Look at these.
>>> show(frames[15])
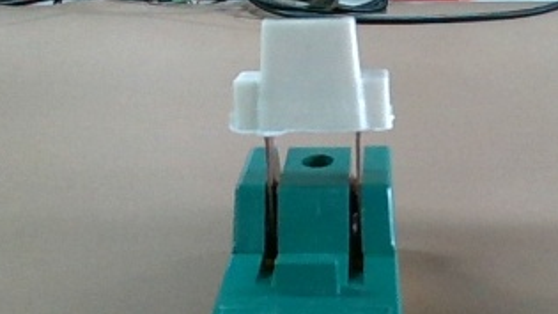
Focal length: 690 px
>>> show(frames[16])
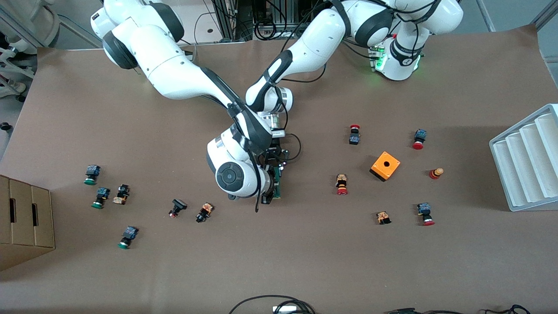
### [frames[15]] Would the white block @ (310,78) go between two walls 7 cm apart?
Yes

